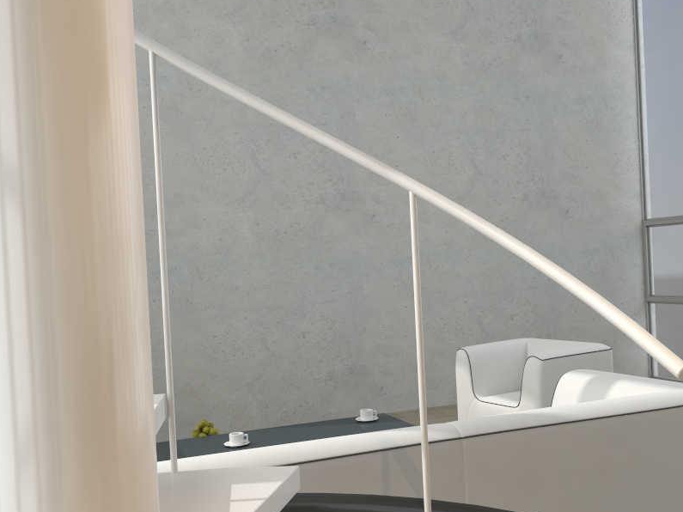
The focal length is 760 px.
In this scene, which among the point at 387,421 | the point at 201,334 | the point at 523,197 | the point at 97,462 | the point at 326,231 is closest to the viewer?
the point at 97,462

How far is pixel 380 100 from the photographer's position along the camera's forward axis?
6.68m

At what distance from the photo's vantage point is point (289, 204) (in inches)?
250

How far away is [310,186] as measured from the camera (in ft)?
21.1

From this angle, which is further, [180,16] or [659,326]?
[659,326]

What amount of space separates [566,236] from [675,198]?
3.65 ft

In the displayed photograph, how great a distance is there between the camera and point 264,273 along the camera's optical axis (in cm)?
626

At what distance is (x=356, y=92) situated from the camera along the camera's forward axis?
21.7ft

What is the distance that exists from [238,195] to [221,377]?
4.83ft

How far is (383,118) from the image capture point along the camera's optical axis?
263 inches

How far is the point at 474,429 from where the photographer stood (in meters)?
2.70

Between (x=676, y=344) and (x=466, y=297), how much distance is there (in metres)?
2.22

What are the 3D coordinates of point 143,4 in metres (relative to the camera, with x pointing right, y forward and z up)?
(-1.52, 6.00, 1.94)

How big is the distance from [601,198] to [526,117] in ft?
3.78

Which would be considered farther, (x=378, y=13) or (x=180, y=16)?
(x=378, y=13)

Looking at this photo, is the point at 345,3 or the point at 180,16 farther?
the point at 345,3

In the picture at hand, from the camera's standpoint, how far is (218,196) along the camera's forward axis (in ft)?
20.2

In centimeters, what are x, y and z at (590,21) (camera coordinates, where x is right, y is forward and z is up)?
(246, 750, 232)

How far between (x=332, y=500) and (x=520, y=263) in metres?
5.46

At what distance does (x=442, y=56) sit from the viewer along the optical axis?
6902 millimetres

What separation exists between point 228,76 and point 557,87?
3.20 m

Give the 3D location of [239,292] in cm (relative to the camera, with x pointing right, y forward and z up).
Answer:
(-83, 619, -30)

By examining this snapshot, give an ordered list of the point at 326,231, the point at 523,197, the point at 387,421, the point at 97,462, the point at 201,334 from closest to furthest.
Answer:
1. the point at 97,462
2. the point at 387,421
3. the point at 201,334
4. the point at 326,231
5. the point at 523,197
